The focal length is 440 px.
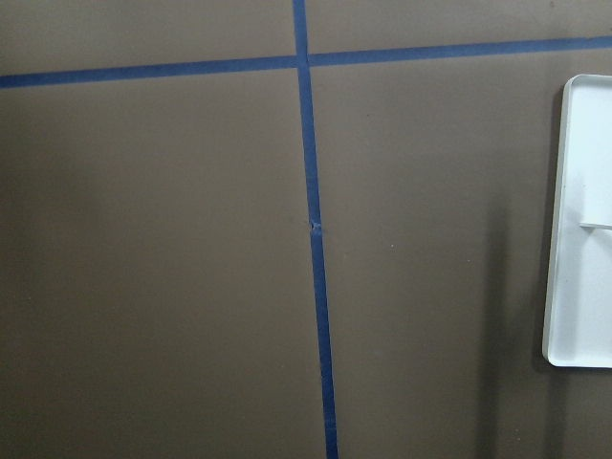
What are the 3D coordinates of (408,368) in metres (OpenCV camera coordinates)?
(0.087, 0.116, 0.378)

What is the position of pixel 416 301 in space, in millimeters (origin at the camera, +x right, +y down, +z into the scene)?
(92, 58, 373)

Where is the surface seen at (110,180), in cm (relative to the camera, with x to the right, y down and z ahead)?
(-15.8, -4.2, 35.9)

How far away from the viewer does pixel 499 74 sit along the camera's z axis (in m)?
0.361

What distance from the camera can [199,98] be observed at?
356 millimetres

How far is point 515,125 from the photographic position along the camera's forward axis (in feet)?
1.195

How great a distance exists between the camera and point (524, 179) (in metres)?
0.368

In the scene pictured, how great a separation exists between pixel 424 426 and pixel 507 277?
0.479 feet

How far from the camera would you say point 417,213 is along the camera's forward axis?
1.207ft

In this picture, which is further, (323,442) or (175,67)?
(323,442)

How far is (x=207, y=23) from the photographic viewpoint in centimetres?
35.2

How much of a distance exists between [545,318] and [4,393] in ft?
1.507

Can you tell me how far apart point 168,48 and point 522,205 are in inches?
12.38

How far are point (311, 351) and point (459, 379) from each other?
129 mm

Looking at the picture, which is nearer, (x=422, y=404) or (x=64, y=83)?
(x=64, y=83)

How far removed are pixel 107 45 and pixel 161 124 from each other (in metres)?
0.074

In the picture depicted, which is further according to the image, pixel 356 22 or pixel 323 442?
pixel 323 442

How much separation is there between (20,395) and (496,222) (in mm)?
423

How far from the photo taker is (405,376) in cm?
37.8

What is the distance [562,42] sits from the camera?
360mm

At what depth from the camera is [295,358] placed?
37.4 centimetres
